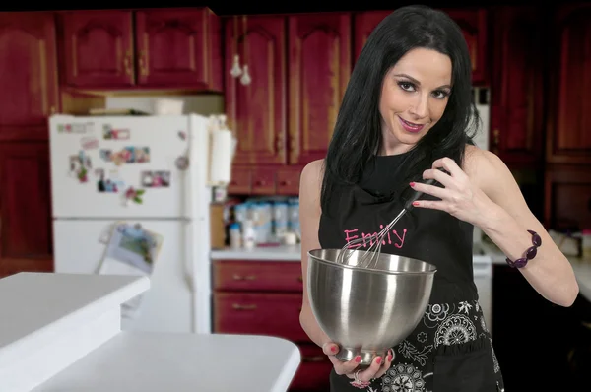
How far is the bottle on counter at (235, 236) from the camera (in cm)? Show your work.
Edge pixels: (234, 221), (235, 249)
True span ≈ 14.5 cm
Apparent span = √((235 - 234)² + (249 - 221)²) = 28 px
Focal length ≈ 570 px
Distance = focal length · true span / apparent span = 570 · 14.5 / 28 = 295.2 cm
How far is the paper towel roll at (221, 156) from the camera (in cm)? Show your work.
Edge pixels: (223, 128), (220, 185)
True span ≈ 28.6 cm
Apparent span = √((223 - 220)² + (185 - 128)²) = 57 px
Distance = focal length · true span / apparent span = 570 · 28.6 / 57 = 286.0 cm
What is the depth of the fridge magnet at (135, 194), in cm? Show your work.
Edge pixels: (124, 194), (142, 198)
True span ≈ 9.2 cm
Apparent span = √((142 - 124)² + (198 - 194)²) = 18 px
Distance = focal length · true span / apparent span = 570 · 9.2 / 18 = 291.3 cm
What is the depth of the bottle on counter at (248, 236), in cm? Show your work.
Edge pixels: (248, 218), (249, 249)
True span ≈ 16.2 cm
Apparent span = √((249 - 248)² + (249 - 218)²) = 31 px
Distance = focal length · true span / apparent span = 570 · 16.2 / 31 = 297.9 cm
